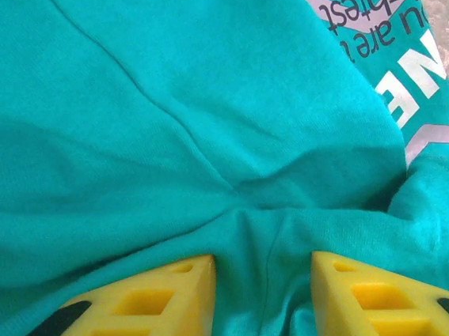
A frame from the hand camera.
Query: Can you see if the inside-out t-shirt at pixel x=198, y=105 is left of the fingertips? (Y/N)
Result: Y
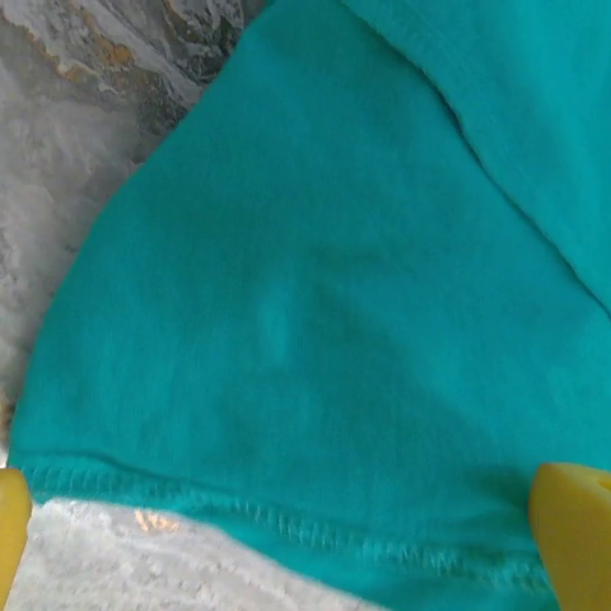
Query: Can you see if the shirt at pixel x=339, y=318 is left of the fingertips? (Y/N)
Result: N
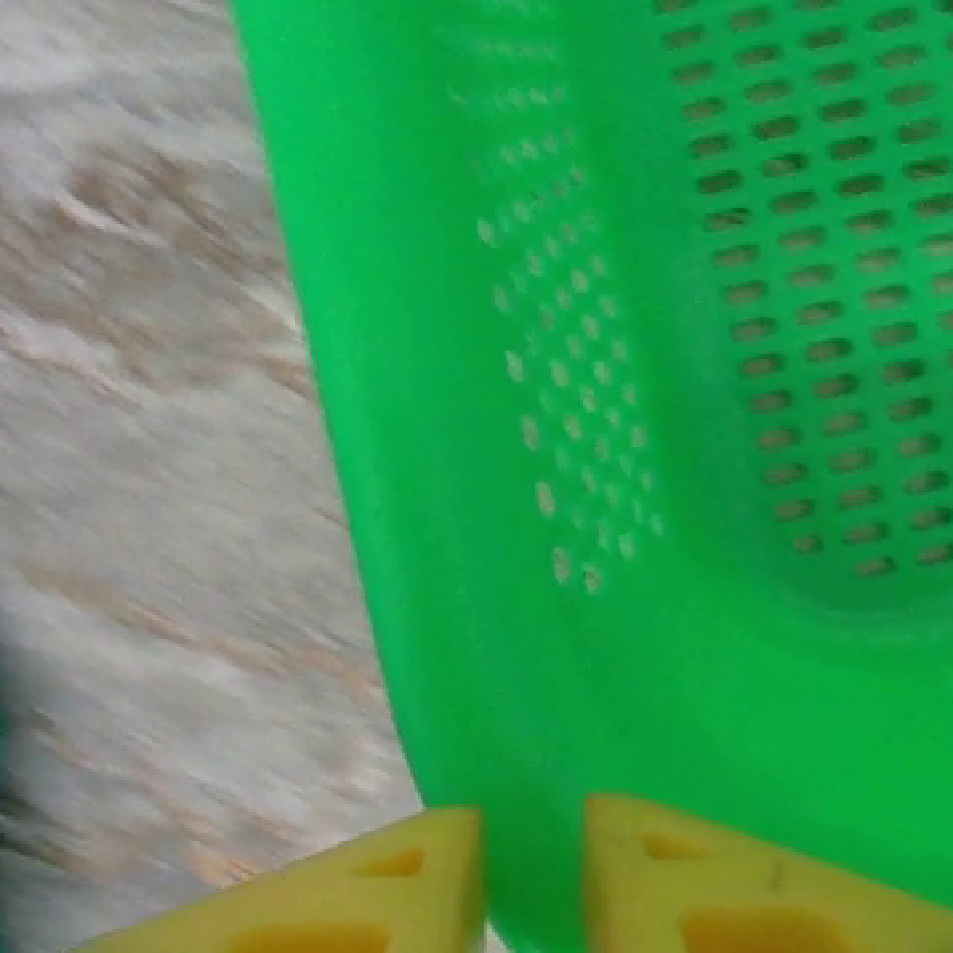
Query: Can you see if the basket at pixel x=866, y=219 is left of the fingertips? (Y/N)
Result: N
